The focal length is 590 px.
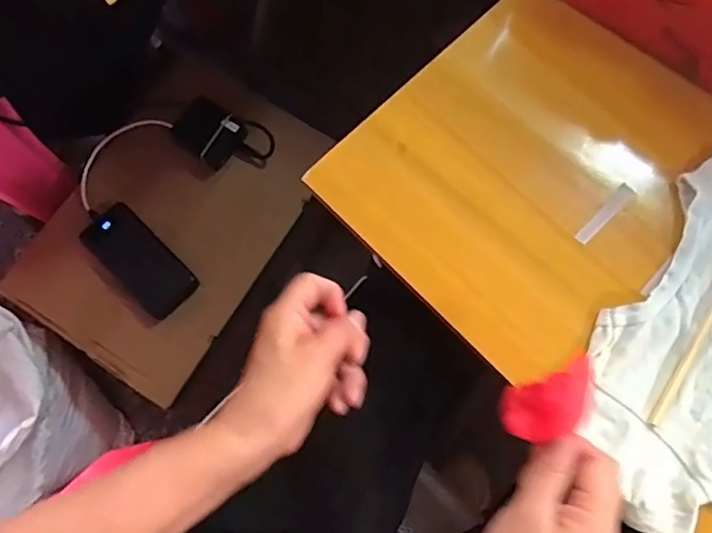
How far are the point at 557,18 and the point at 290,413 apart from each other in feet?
1.271

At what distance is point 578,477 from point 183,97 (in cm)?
66.5

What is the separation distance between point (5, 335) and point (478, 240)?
59.6cm

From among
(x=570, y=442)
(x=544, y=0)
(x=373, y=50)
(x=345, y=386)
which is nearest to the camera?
(x=570, y=442)

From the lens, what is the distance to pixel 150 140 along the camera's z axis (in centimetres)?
78.8

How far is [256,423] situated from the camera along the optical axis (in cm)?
35.5

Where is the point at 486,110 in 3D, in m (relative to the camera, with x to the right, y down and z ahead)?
(0.104, -0.125, 0.472)

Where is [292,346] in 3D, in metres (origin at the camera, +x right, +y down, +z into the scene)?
(-0.041, 0.051, 0.375)

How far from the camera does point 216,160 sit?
79.6cm

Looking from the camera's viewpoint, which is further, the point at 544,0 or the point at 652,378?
the point at 544,0

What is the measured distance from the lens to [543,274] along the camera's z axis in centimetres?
42.6

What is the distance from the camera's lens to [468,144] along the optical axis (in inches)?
18.01

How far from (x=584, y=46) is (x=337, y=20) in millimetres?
437

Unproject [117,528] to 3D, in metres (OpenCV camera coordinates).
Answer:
(-0.128, 0.141, 0.317)

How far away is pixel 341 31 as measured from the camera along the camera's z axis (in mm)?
845

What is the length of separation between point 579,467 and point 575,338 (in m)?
0.096

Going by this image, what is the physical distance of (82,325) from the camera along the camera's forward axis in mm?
738

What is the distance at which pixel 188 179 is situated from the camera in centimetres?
78.8

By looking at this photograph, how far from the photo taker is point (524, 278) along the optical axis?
16.73 inches

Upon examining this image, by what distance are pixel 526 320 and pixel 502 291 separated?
0.026 metres

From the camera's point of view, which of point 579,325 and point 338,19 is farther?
point 338,19

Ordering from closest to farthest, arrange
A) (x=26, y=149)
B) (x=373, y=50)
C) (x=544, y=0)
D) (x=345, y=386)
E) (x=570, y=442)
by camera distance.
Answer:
(x=570, y=442) → (x=345, y=386) → (x=544, y=0) → (x=26, y=149) → (x=373, y=50)

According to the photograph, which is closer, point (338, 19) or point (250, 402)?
point (250, 402)
